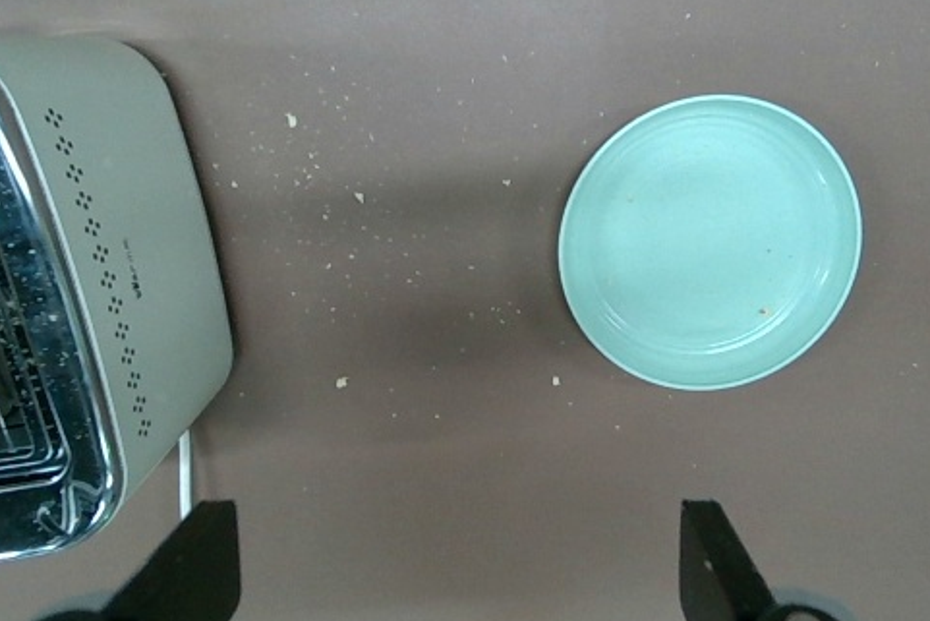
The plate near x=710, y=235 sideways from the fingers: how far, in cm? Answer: right by 14 cm
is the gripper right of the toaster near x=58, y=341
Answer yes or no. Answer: yes
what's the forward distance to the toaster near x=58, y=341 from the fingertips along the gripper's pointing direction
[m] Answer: 0.16 m
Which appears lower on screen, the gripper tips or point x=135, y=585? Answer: point x=135, y=585
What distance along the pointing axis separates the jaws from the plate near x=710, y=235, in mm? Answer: 343 mm
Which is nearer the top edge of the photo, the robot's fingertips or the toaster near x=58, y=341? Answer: the toaster near x=58, y=341
